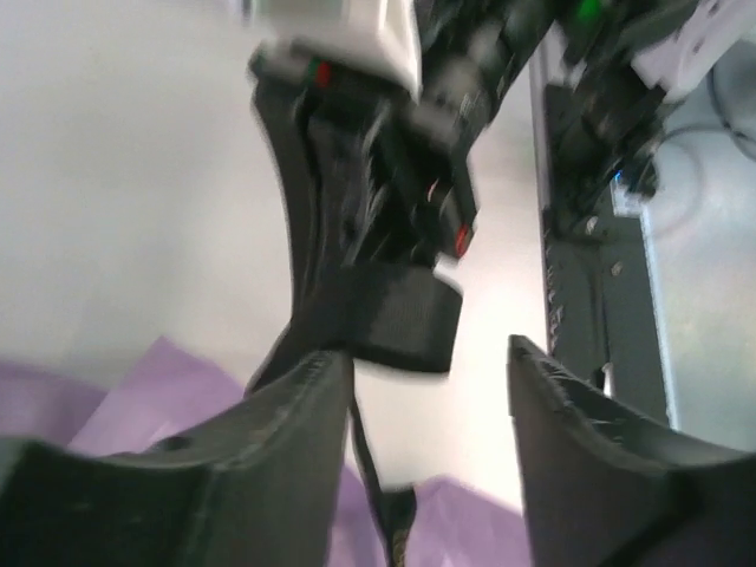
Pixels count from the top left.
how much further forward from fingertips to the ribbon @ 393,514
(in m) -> ~0.023 m
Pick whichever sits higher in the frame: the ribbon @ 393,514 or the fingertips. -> the fingertips
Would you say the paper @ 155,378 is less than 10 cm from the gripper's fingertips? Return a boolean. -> false
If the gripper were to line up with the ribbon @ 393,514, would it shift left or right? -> left
